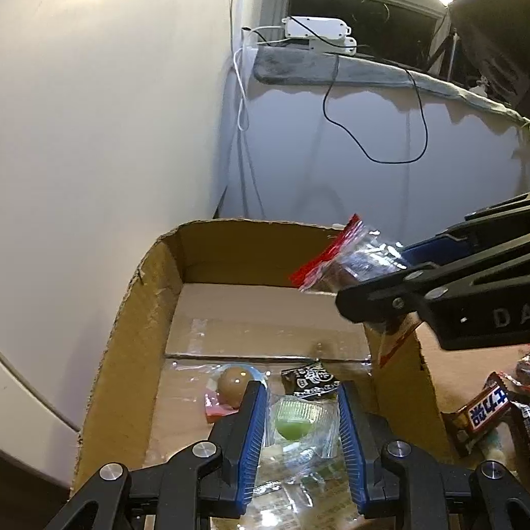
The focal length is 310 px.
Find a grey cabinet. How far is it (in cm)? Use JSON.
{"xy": [307, 174], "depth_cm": 66.4}
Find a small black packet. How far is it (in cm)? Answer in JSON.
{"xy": [312, 378], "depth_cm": 18.4}
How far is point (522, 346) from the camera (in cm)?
26.4
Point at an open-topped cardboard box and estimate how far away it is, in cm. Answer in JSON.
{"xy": [129, 338], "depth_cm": 16.6}
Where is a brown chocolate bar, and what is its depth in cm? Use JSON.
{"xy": [485, 411], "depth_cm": 19.3}
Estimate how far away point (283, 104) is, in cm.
53.8
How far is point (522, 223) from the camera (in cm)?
11.2
